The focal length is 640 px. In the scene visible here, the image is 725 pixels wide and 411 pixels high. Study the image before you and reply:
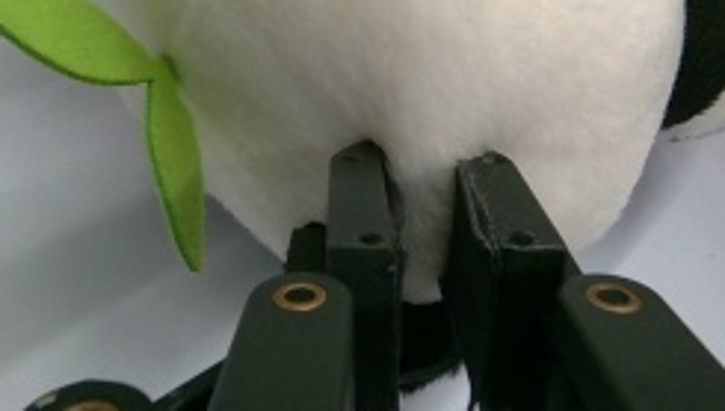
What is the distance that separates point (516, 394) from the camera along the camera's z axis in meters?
0.083

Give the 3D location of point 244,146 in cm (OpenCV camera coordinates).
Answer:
(-2.1, -1.1, 11.4)

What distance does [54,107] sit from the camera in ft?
0.522

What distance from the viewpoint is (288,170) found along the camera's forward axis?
0.372 ft

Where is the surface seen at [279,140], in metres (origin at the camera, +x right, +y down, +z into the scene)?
(-0.014, -0.011, 0.108)

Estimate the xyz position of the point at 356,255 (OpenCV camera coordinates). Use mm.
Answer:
(-1, 6, 76)

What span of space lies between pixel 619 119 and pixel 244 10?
6.5 centimetres

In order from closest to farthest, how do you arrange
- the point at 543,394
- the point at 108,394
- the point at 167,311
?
the point at 108,394
the point at 543,394
the point at 167,311

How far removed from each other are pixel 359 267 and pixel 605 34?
0.051 meters

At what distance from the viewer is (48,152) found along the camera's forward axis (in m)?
0.154

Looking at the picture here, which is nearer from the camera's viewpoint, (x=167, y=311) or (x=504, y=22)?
(x=504, y=22)

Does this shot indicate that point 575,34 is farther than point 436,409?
No

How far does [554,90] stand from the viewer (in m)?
0.095

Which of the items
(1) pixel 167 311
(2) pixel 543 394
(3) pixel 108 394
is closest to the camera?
(3) pixel 108 394

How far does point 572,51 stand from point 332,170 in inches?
1.54

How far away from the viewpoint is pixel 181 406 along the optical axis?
0.219 ft

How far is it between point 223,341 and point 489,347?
0.301 ft

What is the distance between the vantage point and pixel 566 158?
10.3 centimetres

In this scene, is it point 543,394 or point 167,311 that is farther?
point 167,311

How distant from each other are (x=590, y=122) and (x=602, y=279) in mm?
34

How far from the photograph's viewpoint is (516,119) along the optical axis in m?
0.095

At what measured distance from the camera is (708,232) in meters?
0.270
